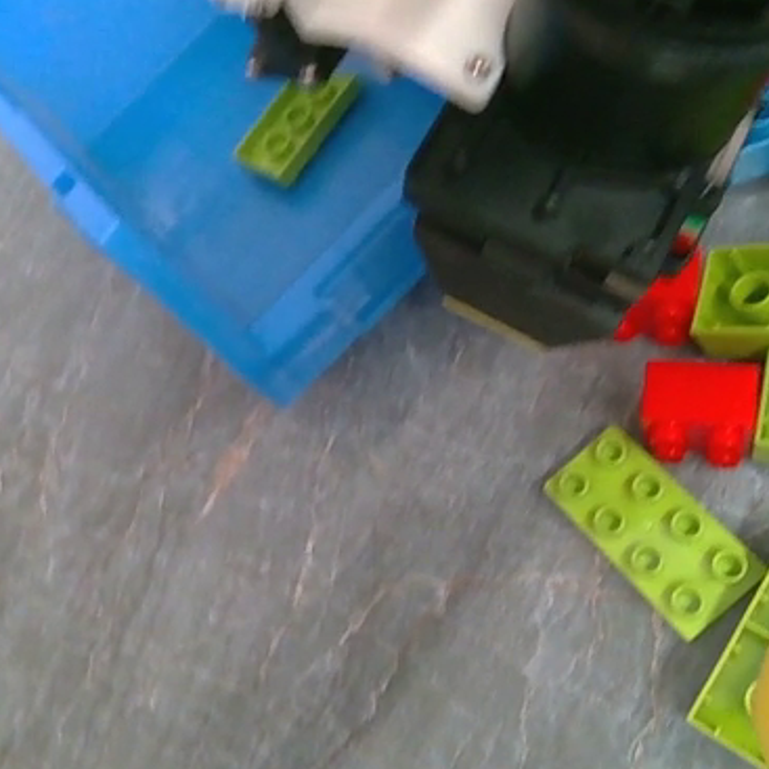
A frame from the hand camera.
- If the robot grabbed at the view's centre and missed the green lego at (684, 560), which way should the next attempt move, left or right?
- right
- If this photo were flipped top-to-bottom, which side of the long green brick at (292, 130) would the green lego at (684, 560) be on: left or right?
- right
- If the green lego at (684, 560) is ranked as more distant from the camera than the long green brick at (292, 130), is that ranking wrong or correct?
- wrong
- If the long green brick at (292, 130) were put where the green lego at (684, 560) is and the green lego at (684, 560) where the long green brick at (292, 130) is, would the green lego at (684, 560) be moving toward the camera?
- no
